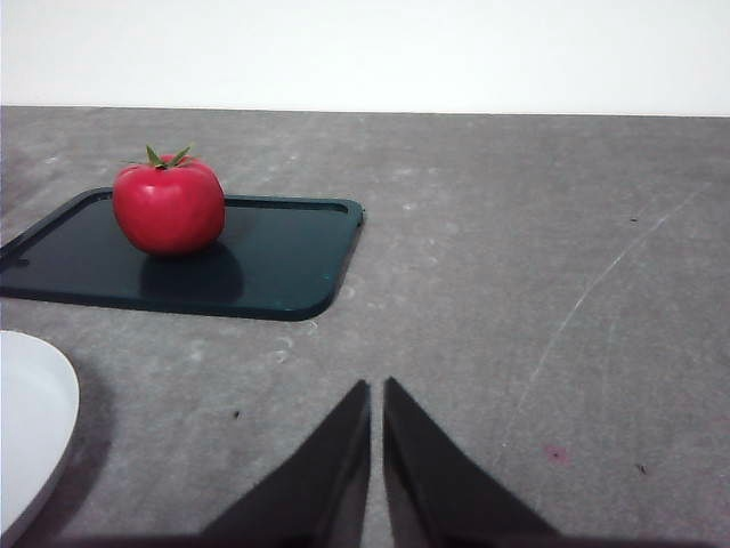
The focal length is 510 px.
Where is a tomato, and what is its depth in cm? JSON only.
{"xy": [168, 204], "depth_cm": 35.3}
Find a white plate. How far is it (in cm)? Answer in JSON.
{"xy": [39, 377], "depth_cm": 28.4}
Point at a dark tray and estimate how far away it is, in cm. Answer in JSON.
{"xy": [275, 265], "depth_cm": 38.0}
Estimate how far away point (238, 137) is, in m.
0.628
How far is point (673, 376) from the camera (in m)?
0.284
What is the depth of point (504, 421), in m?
0.260
